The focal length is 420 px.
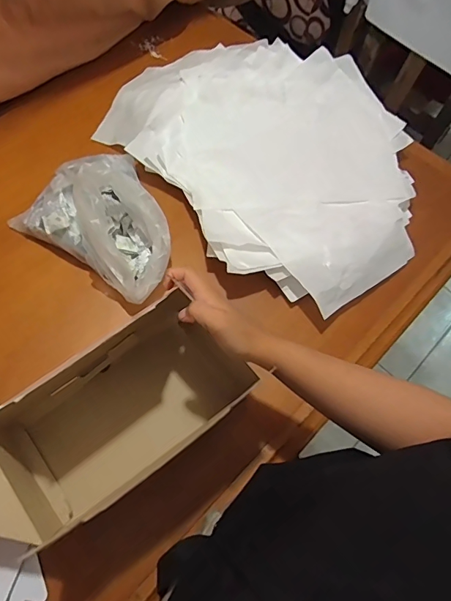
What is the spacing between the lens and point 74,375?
21.71 inches

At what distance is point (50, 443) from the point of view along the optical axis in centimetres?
52.6

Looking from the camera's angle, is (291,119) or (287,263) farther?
(291,119)

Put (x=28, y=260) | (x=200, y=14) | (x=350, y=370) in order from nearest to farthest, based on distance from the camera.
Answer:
(x=350, y=370) → (x=28, y=260) → (x=200, y=14)

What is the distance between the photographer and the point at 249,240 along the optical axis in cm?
62.5

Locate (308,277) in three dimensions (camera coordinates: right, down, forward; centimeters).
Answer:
(11.4, -3.1, 60.6)

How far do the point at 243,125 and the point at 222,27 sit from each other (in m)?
0.308

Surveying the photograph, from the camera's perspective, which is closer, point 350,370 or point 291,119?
point 350,370

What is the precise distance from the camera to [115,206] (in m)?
0.623

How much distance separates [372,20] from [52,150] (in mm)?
754

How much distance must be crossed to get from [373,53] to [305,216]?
116.7 cm

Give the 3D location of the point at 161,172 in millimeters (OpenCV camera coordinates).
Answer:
(-106, -208, 676)

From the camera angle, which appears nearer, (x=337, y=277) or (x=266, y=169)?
(x=337, y=277)

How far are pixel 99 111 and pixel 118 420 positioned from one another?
564mm

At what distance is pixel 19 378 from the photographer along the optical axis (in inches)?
21.74

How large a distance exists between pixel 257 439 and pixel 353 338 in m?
0.196

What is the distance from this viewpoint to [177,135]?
703 mm

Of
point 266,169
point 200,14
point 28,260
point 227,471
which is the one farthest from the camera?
point 200,14

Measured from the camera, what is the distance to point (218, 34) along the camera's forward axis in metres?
0.872

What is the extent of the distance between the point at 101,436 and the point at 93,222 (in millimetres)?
287

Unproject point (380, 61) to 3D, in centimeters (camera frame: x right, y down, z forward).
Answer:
(52.4, -82.2, 150.3)

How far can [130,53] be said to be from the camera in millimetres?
846

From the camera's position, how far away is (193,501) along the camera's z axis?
567 mm
